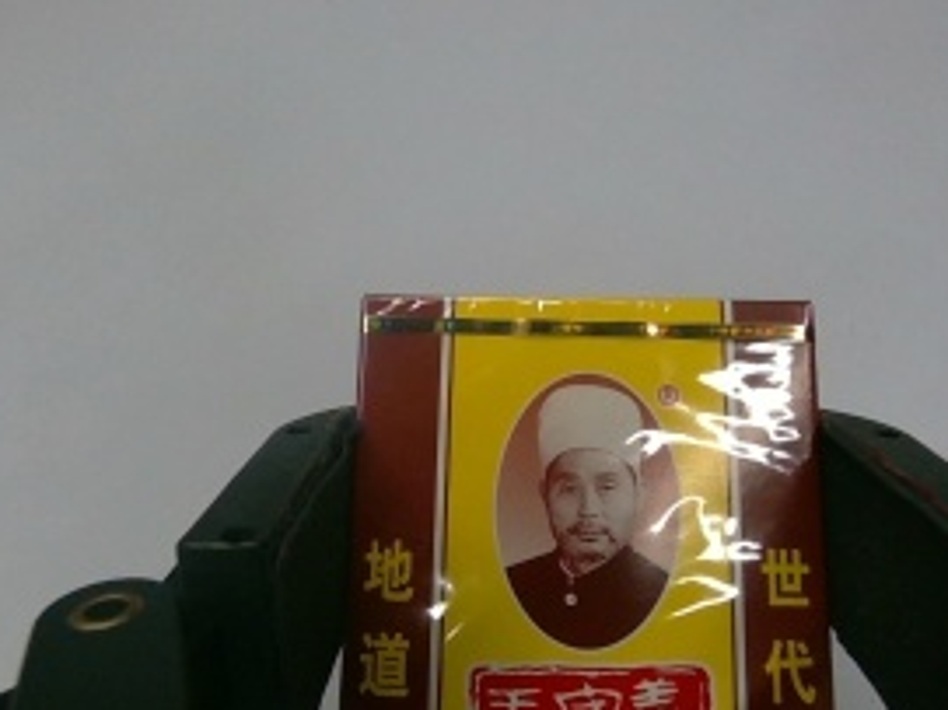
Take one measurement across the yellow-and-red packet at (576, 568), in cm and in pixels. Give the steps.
Physical span ≈ 5.5 cm
Edge pixels: (355, 568), (823, 568)
Span in the image = 823 − 355 = 468 px
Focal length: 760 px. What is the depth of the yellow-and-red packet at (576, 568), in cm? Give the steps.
Distance from the camera = focal length × physical span / span in the image = 760 × 5.5 / 468 = 8.9 cm
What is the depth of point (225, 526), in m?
0.069
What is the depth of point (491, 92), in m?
0.219
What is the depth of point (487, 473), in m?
0.091
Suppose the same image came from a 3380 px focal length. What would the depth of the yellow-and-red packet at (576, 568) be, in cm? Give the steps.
Distance from the camera = focal length × physical span / span in the image = 3380 × 5.5 / 468 = 39.7 cm
